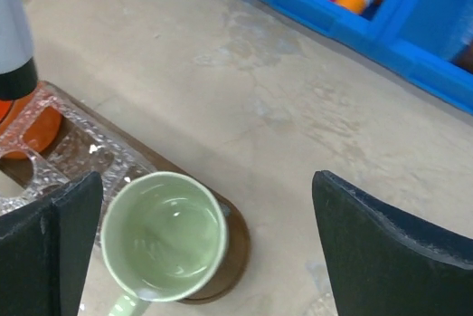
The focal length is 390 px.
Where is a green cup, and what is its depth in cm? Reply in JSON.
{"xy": [165, 227], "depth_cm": 35.7}
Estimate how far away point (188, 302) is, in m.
0.340
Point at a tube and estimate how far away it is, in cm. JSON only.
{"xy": [356, 0], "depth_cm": 37.2}
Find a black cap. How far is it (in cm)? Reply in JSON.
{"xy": [10, 86], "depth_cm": 18.5}
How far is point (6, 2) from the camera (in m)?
0.161
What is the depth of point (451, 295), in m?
0.064
